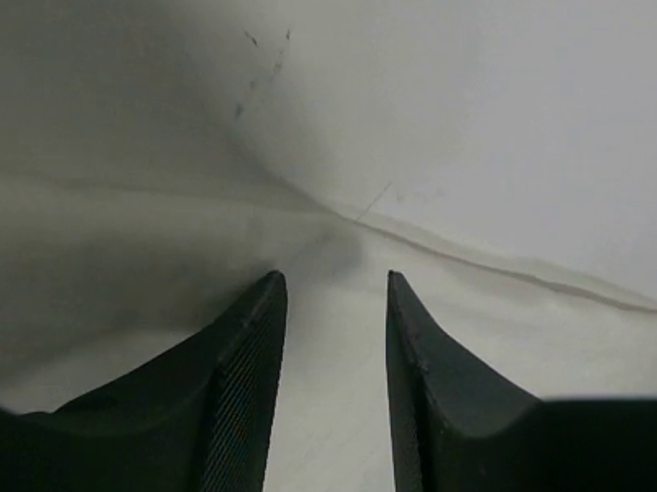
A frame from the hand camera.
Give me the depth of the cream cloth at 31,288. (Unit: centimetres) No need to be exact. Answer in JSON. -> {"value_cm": 12}
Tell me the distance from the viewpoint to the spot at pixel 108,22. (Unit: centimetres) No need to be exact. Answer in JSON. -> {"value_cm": 10}
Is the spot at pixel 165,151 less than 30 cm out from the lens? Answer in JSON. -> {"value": true}
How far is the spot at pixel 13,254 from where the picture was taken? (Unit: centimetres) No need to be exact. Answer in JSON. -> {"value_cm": 11}
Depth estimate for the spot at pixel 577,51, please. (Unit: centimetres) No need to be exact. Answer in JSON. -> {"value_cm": 18}
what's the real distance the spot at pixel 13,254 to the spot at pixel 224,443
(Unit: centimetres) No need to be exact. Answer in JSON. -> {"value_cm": 6}
